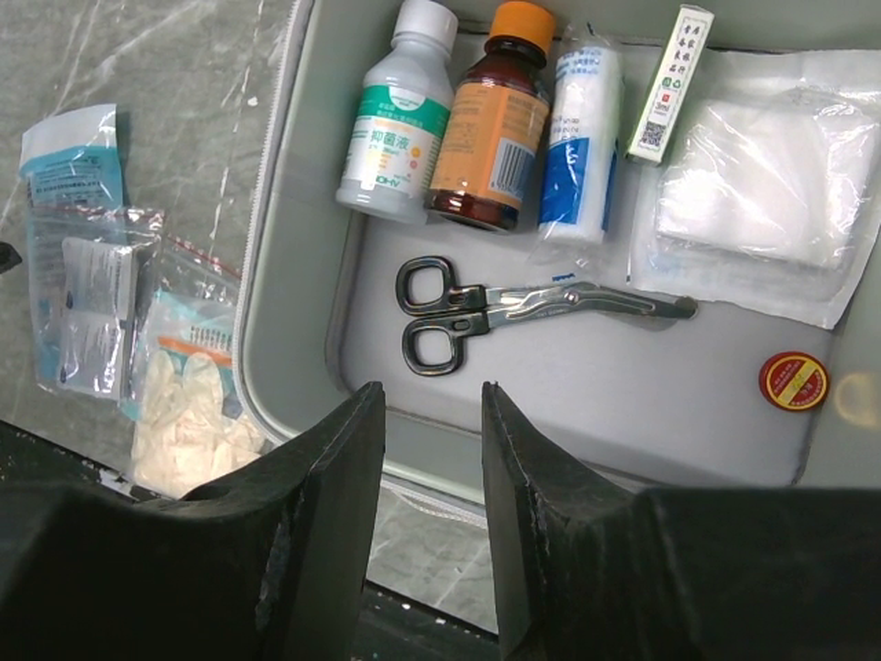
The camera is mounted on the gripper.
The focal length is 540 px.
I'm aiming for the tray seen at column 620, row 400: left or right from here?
Right
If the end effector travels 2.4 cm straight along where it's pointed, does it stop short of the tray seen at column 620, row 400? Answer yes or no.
Yes
